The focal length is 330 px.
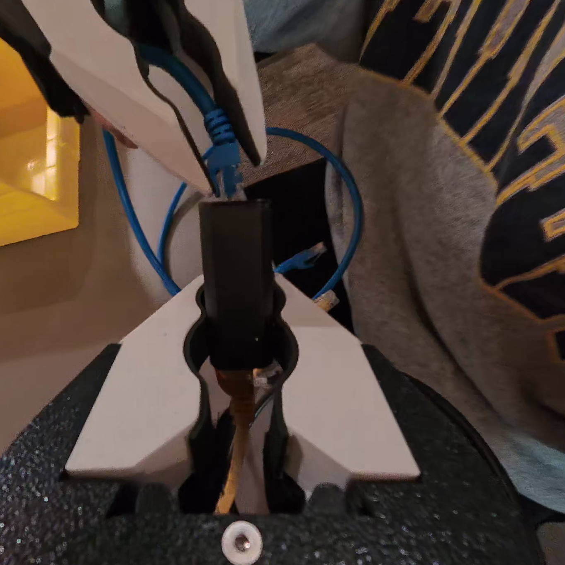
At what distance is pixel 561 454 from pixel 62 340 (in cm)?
40.3

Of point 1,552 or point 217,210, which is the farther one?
point 217,210

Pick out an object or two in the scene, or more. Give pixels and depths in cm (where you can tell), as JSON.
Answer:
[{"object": "yellow ethernet cord", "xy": [239, 422]}, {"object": "small black switch", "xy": [235, 266], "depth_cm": 9.7}, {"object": "blue plug", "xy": [224, 163], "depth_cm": 11.6}]

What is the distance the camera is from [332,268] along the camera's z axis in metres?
0.330

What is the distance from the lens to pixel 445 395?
0.257m

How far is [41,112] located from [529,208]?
47.3 centimetres

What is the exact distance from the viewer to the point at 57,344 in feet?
0.924

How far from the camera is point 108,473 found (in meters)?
0.056

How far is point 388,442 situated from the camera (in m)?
0.069

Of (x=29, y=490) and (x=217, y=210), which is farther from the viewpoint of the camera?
(x=217, y=210)

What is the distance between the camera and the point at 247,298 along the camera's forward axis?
99mm

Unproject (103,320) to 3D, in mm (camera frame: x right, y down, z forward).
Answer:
(-165, 36, 284)

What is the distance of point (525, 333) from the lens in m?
0.215

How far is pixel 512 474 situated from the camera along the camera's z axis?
25.8cm

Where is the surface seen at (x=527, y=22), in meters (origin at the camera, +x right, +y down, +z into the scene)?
(0.111, -0.119, 0.184)

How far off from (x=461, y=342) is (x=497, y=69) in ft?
0.518

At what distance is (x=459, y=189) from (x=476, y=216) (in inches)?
0.78
